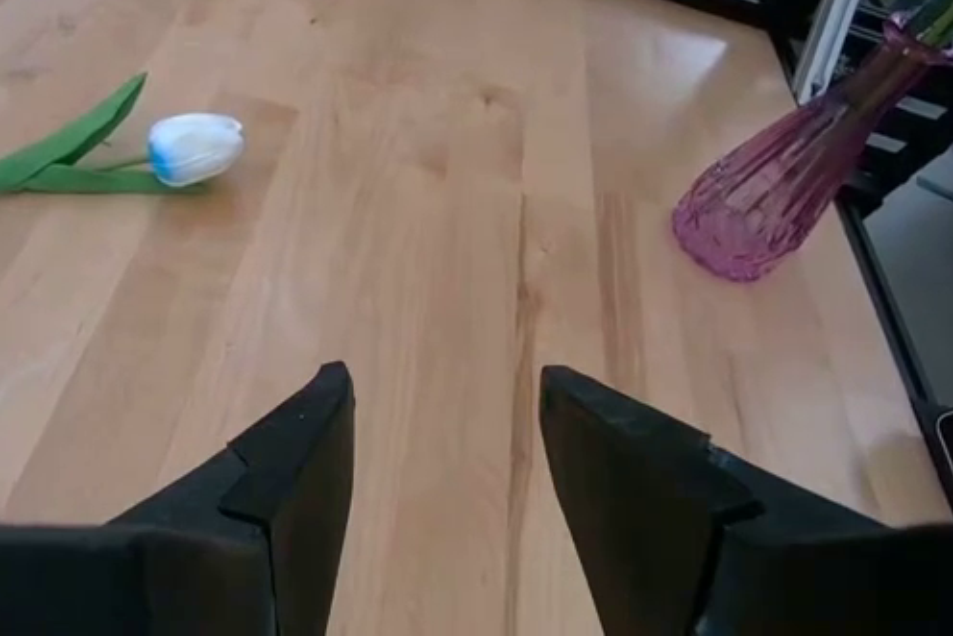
If you cut out the white tulip near (x=198, y=137) and the purple vase near (x=750, y=210) and pasted them in a row keeping their left-to-right order, which would be leftmost, the purple vase near (x=750, y=210) or the white tulip near (x=198, y=137)? -> the white tulip
After a horizontal flip of the image, would the white tulip near (x=198, y=137) sit on the right side of the purple vase near (x=750, y=210)? -> yes
